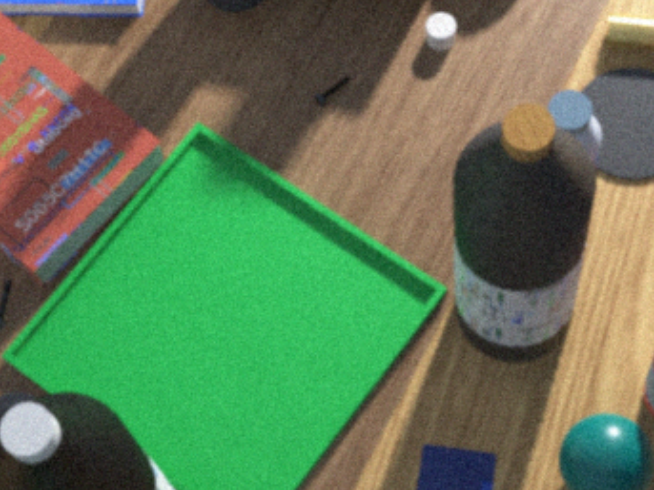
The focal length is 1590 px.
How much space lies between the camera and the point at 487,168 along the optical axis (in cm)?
95.0

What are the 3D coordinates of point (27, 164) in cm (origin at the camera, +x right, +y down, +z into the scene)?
(-23.3, -6.2, 123.8)

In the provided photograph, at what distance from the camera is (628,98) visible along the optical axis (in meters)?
1.253

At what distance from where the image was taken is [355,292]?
121.1cm

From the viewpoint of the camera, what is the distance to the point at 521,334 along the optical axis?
1122mm

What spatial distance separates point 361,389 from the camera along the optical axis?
1.175 m

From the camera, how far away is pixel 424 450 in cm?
116.6

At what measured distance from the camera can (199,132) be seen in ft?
4.154

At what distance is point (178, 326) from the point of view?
1.213m

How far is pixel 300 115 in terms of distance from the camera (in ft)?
4.179
